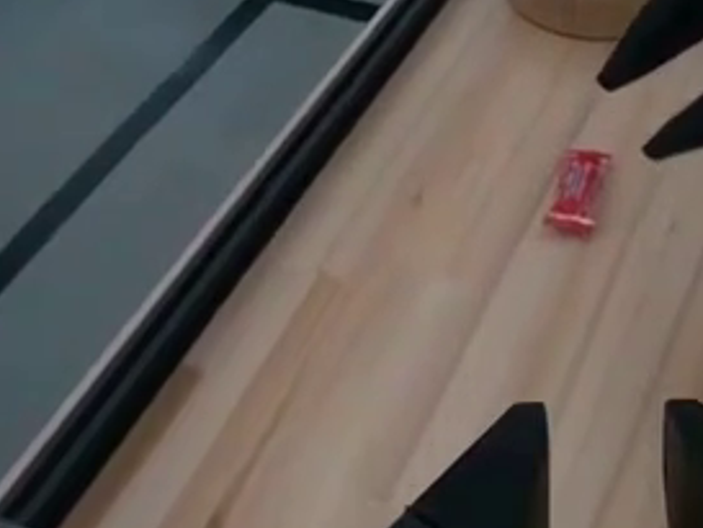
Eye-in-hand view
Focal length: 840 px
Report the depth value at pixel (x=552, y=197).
roughly 459 millimetres
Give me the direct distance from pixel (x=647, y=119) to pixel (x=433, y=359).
roughly 202 millimetres
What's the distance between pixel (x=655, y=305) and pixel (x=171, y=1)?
roughly 2022 millimetres
